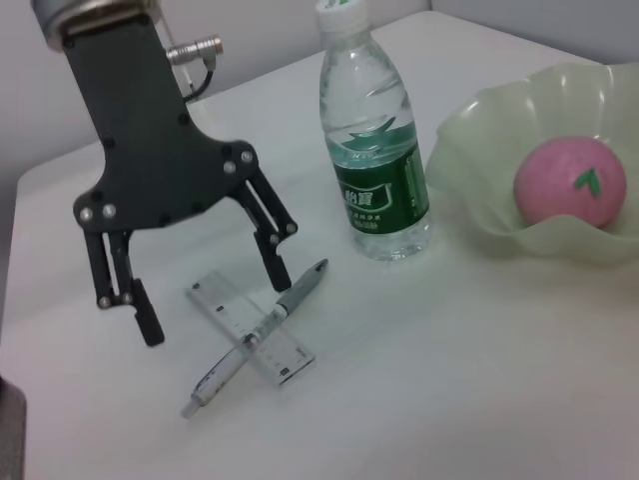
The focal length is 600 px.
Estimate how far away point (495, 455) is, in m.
0.30
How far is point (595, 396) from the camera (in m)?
0.31
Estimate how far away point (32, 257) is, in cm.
58.4
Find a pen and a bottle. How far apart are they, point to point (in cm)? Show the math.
Pen: at (227, 367), depth ≈ 38.5 cm
Bottle: at (364, 104), depth ≈ 37.1 cm
Gap in the image plane ≈ 18.5 cm
Depth gap = 38.5 - 37.1 = 1.4 cm
Total distance = √(gap in the image plane² + depth gap²) = √(18.5² + 1.4²) = 18.6 cm
